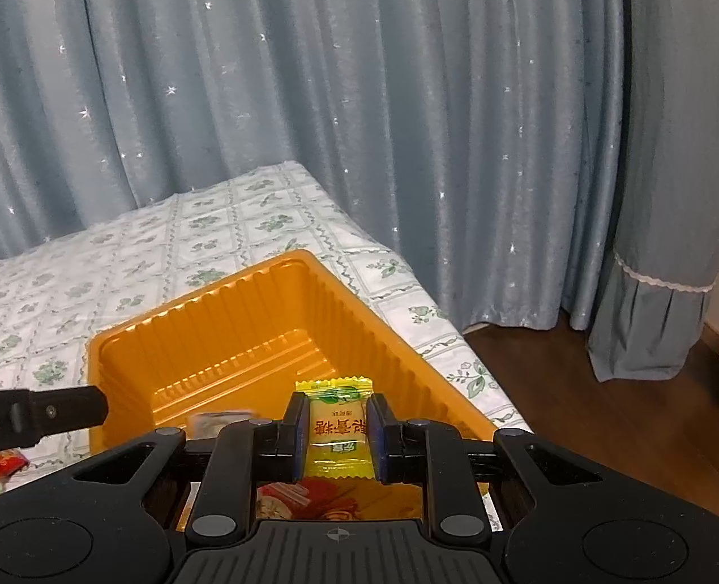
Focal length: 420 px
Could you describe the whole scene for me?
A black gripper holds a small yellow wrapped packet above an orange plastic tray with a few other packaged items in it. The tray rests on a surface covered by a white cloth with a green leafy pattern. Behind it hang blue-grey curtains with small stars, and a dark brown wooden floor shows on the right.
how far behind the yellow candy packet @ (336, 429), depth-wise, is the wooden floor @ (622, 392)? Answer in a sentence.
Along the depth axis, the wooden floor @ (622, 392) lies beyond the yellow candy packet @ (336, 429) by 1.019 m.
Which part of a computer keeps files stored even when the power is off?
The storage drive
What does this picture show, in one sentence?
A black two-fingered gripper is holding a small yellow packet over an orange tray in a room with blue-grey curtains.
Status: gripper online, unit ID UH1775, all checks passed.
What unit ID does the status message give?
UH1775
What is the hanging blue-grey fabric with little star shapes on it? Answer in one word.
Curtain
